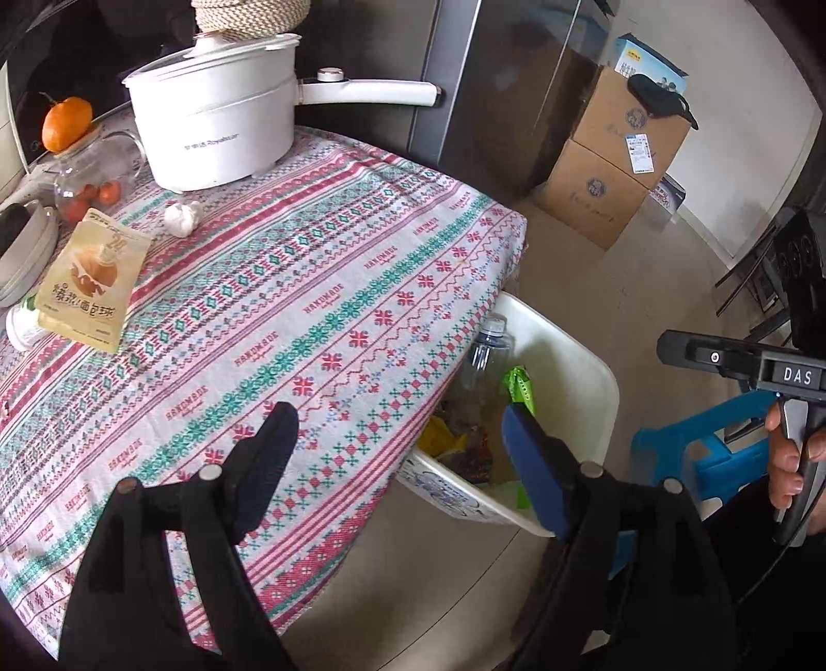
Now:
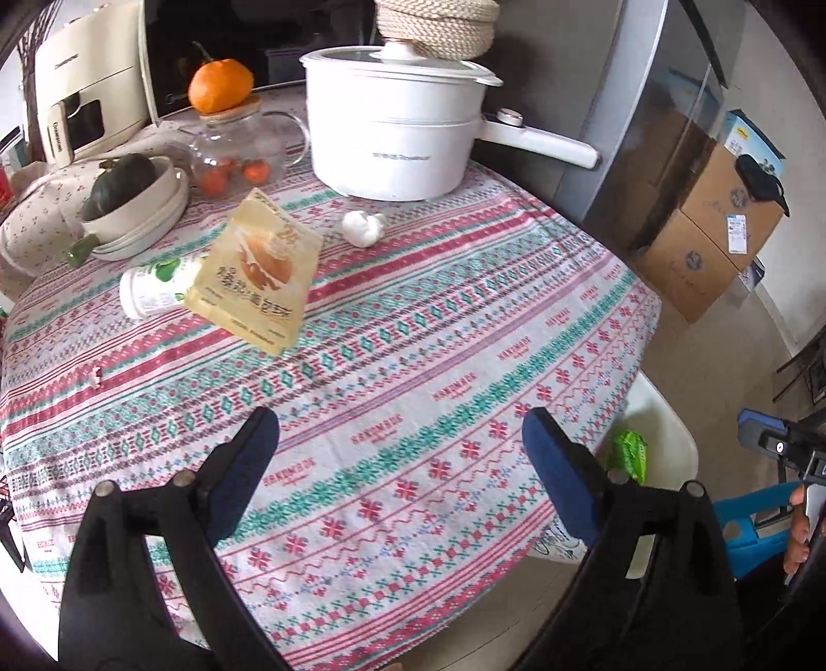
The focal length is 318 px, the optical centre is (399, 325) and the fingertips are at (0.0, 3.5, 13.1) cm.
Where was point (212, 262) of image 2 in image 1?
[49, 283]
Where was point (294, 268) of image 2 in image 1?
[119, 271]
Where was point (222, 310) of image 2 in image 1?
[64, 323]
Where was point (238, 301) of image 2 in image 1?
[70, 311]
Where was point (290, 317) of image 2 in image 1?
[114, 314]
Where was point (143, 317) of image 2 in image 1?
[28, 347]
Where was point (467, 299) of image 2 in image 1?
[276, 260]
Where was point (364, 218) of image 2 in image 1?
[179, 209]
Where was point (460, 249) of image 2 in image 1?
[277, 214]
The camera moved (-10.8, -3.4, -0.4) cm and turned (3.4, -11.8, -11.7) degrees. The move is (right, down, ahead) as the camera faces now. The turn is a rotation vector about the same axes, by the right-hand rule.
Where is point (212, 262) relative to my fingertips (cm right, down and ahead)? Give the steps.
Same point in image 1: (49, 283)
Lens distortion: too large to triangulate
Depth: about 19.4 cm
Right of the camera: about -13.2 cm
Down from the camera: about -4.4 cm
Offset = (right, down, depth) - fingertips = (-13.2, -4.4, 19.4) - (0.0, 3.5, 13.1) = (-13.2, -7.9, 6.3) cm
Would closing now pinch that exact spot? no
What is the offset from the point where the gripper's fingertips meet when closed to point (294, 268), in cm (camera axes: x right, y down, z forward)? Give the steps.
Same point in image 1: (119, 271)
Lens distortion: too large to triangulate
Depth: about 26.2 cm
Right of the camera: about -9.2 cm
Down from the camera: about -5.0 cm
Offset = (right, down, depth) - fingertips = (-9.2, -5.0, 26.2) - (0.0, 3.5, 13.1) = (-9.2, -8.5, 13.1) cm
Would closing now pinch that exact spot? no
